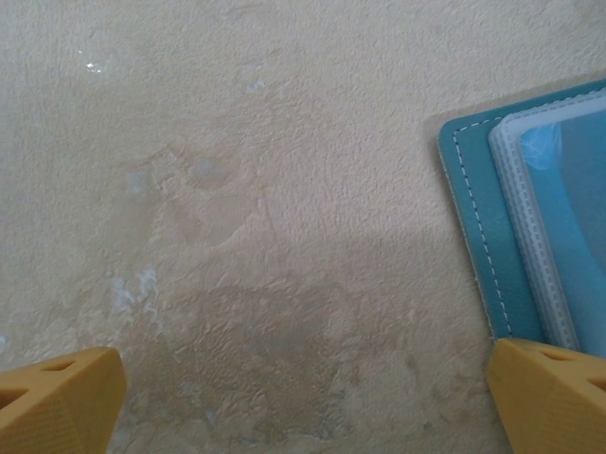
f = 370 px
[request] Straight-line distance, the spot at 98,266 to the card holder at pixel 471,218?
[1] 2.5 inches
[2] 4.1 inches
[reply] 2
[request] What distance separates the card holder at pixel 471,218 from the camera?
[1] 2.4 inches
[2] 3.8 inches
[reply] 2
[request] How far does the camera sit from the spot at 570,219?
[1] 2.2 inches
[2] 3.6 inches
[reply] 2
